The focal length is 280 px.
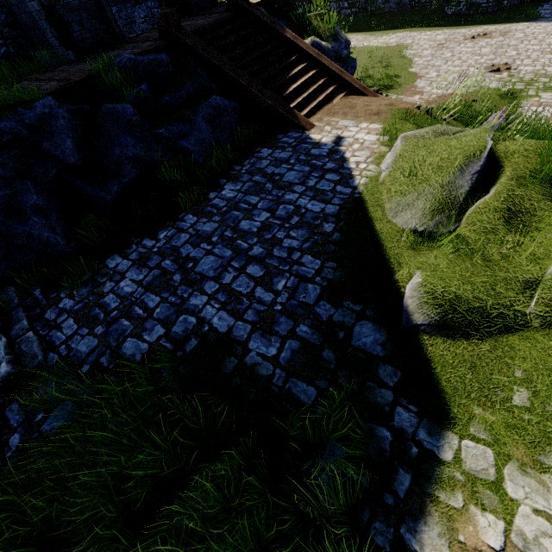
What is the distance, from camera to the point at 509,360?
2.91 meters

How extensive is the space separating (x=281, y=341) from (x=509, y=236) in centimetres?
342

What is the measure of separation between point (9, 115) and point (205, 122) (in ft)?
11.3

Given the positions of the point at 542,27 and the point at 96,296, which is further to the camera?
the point at 542,27

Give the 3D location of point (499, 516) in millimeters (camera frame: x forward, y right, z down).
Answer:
(2203, 1787, 1917)

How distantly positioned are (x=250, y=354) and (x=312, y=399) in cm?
95

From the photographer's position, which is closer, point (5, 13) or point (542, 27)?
point (5, 13)

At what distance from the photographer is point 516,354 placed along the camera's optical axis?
2.93 m

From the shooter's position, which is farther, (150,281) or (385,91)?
(385,91)

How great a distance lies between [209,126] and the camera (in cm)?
652

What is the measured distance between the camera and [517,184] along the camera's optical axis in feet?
13.6

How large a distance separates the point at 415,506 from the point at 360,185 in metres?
4.83

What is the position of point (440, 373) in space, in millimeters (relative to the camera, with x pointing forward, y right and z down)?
(2965, 1765, 1052)

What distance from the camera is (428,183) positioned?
14.9 ft

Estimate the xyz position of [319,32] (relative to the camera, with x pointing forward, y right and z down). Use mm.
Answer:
(9992, 1577, -8821)

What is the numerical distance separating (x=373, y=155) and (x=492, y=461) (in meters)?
5.51

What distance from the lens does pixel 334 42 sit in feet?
32.1

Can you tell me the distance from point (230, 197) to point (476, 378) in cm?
504

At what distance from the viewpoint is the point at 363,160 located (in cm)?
589

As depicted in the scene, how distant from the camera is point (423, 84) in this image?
1262cm

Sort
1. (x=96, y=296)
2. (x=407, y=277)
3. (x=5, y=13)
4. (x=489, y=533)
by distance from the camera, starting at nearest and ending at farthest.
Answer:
(x=489, y=533) → (x=407, y=277) → (x=96, y=296) → (x=5, y=13)

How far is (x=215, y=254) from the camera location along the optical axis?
15.7ft

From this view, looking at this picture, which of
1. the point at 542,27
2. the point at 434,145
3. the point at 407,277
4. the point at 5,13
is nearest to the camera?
the point at 407,277
